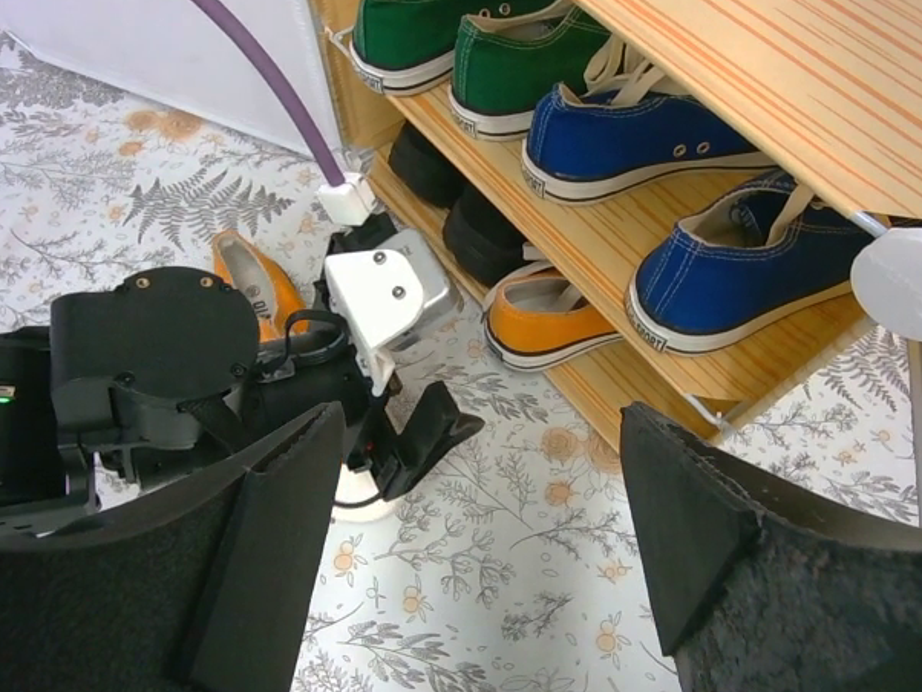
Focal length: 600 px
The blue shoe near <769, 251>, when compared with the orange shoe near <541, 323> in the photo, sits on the right.
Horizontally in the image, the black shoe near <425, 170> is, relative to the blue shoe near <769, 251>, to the left.
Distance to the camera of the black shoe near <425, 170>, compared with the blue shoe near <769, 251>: farther.
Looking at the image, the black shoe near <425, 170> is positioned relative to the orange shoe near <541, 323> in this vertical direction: up.
